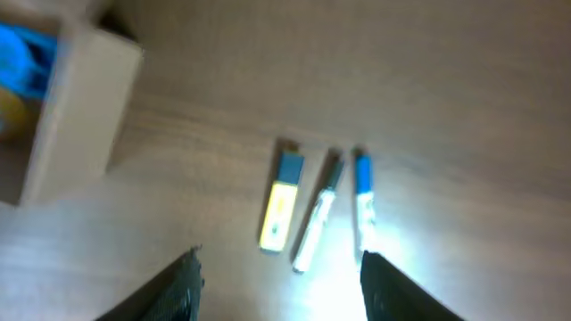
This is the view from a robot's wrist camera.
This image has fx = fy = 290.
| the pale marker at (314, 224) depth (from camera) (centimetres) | 31 |
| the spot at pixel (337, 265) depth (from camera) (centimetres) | 34 |
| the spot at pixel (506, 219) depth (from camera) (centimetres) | 34 |
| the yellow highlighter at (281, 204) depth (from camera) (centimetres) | 30 |
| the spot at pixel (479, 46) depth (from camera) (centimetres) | 29 |
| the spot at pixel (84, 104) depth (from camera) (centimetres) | 21 |
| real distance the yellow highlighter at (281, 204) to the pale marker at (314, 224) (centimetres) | 4 |
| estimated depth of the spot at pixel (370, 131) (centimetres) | 30 |
